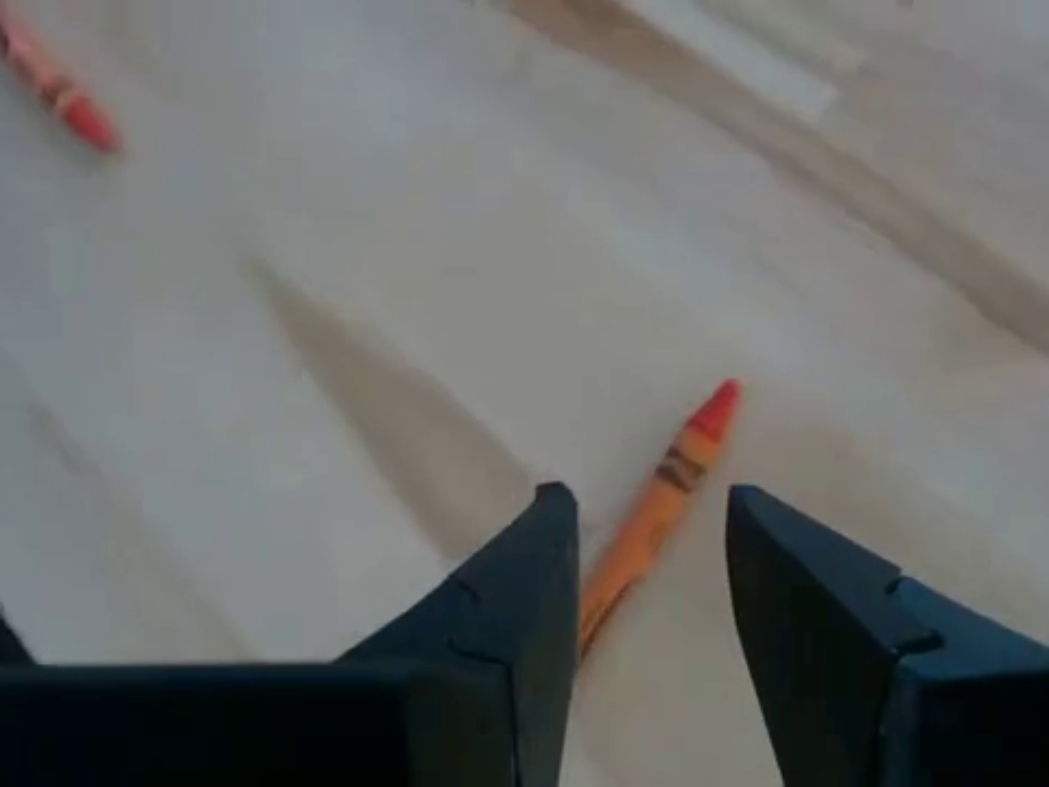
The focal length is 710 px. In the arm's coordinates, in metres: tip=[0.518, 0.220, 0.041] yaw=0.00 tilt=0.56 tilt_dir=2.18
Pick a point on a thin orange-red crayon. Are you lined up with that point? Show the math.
Thin orange-red crayon: at (696, 449)
Where the gripper would land: (709, 500)
Offset right in the picture ≈ -0.003 m
Offset up in the picture ≈ 0.010 m
Picture right, in the arm's axes = (cos(yaw), sin(yaw)) = (cos(0.00), sin(0.00)) = (1.000, 0.000)
Picture up, in the arm's axes = (-sin(yaw), cos(yaw)) = (0.000, 1.000)
Move = offset right × picture right + offset up × picture up = -0.003 × (1.000, 0.000) + 0.010 × (0.000, 1.000) = (-0.003, 0.010) m
Target = tip + move = (0.518, 0.220) + (-0.003, 0.010) = (0.515, 0.230) m
Distance to move = √((-0.003)² + 0.010²) = 0.010 m
Lined up (within 0.02 m)? 0.010 < 0.02, so yes
